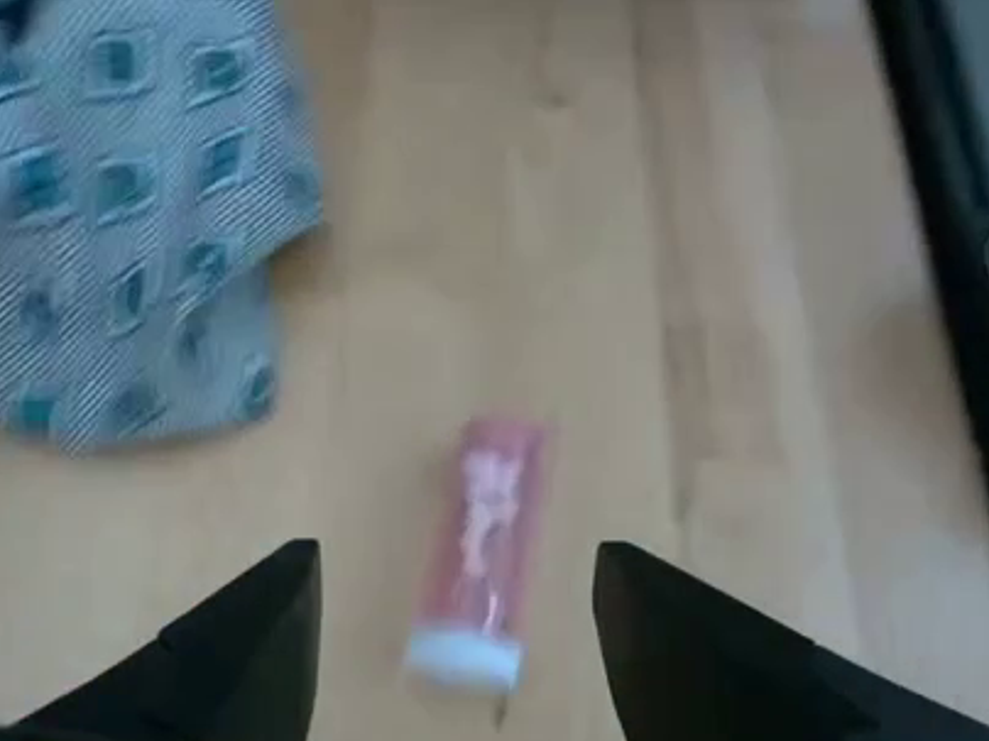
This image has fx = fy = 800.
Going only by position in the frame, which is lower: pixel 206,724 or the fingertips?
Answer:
Pixel 206,724.
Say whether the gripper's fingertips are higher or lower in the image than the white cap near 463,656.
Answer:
Higher.
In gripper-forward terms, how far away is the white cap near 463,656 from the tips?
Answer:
Approximately 58 mm.
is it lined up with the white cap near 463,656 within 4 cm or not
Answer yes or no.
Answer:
No.
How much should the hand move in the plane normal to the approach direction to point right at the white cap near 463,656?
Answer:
Right 9 mm, down 54 mm.
